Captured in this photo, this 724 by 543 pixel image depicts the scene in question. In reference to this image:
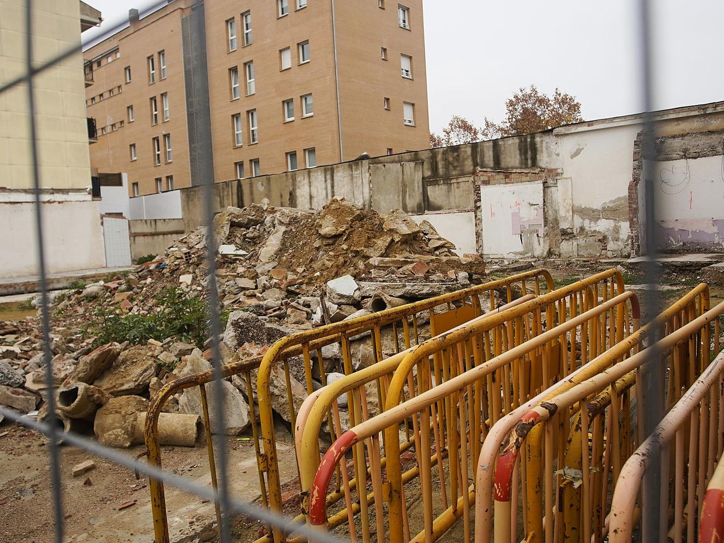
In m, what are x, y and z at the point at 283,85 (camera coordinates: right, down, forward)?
(-3.07, -7.26, 23.86)

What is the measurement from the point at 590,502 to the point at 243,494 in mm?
2759

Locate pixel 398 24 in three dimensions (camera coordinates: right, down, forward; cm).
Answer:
(51, -347, 863)

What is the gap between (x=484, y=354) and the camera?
3.33 meters

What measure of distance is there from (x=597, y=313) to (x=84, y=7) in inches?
117

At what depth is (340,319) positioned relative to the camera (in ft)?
25.4

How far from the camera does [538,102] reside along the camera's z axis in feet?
66.7

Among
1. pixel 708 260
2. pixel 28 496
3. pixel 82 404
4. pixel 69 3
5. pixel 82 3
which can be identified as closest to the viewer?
pixel 82 3

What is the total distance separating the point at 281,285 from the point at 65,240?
1046 centimetres

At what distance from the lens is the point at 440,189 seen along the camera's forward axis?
1991cm

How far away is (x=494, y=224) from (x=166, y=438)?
1506 centimetres

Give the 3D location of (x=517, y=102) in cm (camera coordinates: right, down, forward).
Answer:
(495, -537, 1962)

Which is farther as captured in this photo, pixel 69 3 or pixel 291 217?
pixel 291 217

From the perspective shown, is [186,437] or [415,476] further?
[186,437]

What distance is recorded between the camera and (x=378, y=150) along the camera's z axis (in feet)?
89.9

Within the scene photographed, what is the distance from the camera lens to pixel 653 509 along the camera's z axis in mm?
590

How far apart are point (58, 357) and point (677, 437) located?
865 centimetres

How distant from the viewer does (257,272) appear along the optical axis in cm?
1265

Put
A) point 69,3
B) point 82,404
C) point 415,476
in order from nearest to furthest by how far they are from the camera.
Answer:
point 69,3 → point 415,476 → point 82,404

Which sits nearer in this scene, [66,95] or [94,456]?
[94,456]

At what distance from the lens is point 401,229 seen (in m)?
12.6

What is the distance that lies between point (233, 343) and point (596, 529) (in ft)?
15.8

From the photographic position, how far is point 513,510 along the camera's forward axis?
1.72 metres
